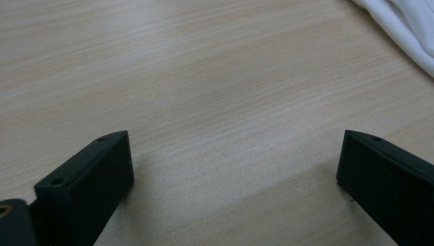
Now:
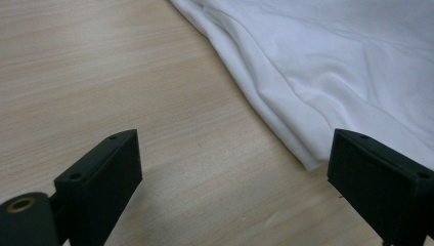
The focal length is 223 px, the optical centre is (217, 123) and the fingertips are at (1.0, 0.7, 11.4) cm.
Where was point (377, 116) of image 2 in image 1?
out of view
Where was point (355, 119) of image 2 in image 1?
out of view
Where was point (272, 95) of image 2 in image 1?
out of view
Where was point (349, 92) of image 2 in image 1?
out of view
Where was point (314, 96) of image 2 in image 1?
out of view
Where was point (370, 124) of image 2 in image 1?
out of view
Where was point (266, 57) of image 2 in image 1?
[430, 10]
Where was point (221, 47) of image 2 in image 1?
[372, 4]
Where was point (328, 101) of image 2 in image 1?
out of view
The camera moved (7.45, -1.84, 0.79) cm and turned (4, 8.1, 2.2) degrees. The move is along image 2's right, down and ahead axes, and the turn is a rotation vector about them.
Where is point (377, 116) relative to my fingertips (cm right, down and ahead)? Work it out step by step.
Match in image 1: out of view, so can't triangulate
Depth by eye ≈ 12.8 cm
Right of the camera = (x - centre x) * depth / focal length = (377 - 217) * 12.8 / 223 = 9.2 cm
Down from the camera = (y - centre y) * depth / focal length = (116 - 123) * 12.8 / 223 = -0.4 cm
From the fingertips = (right, down, depth) - fingertips = (9.2, -0.4, 12.8) - (1.0, 0.7, 11.4) = (8.2, -1.1, 1.4) cm
Between the fingers? no
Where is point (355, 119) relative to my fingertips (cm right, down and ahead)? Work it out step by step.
Match in image 1: out of view, so can't triangulate
Depth by eye ≈ 12.9 cm
Right of the camera = (x - centre x) * depth / focal length = (355 - 217) * 12.9 / 223 = 8.0 cm
Down from the camera = (y - centre y) * depth / focal length = (119 - 123) * 12.9 / 223 = -0.2 cm
From the fingertips = (right, down, depth) - fingertips = (8.0, -0.2, 12.9) - (1.0, 0.7, 11.4) = (7.0, -0.9, 1.5) cm
Between the fingers? no
